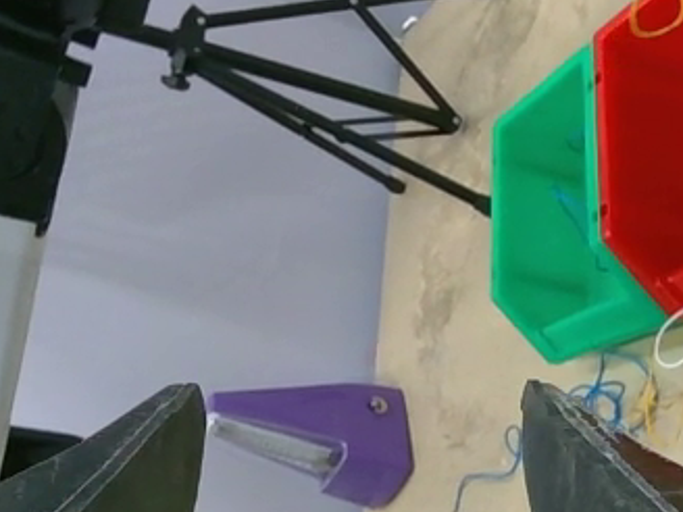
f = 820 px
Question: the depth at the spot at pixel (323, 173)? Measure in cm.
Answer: 106.5 centimetres.

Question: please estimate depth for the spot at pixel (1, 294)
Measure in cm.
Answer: 36.6 centimetres.

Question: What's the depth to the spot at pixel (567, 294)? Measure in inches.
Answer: 23.0 inches.

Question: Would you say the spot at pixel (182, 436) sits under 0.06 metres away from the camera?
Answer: No.

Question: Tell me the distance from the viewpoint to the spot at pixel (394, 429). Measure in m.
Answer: 0.822 metres.

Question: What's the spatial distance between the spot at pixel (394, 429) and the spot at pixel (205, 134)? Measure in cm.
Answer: 44.2 centimetres.

